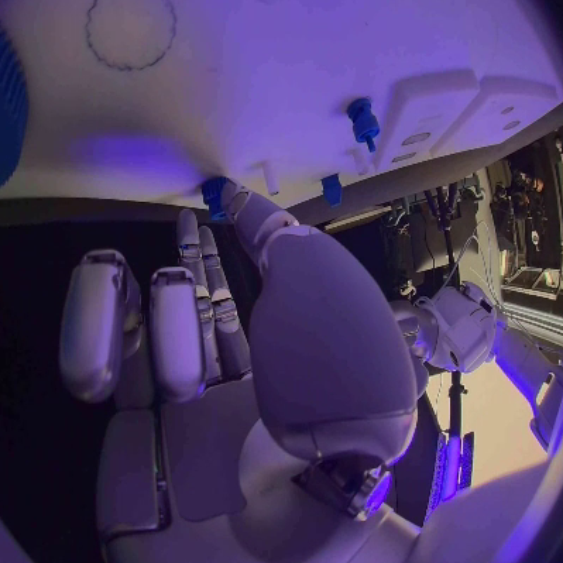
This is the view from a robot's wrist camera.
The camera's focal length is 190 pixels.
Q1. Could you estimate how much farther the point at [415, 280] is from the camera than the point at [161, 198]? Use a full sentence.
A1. Relative to the point at [161, 198], the point at [415, 280] is further back by 69.4 in.

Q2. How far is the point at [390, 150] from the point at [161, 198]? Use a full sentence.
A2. From the point at [390, 150] to the point at [161, 198] it is 7.1 in.

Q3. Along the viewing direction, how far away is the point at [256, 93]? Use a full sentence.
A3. The point at [256, 93] appears at a camera distance of 2.4 in.

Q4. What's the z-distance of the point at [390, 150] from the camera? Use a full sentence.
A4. The point at [390, 150] lies at roughly 5.1 in from the camera.

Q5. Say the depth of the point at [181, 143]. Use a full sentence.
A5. Looking through the camera, the point at [181, 143] is about 2.8 in away.

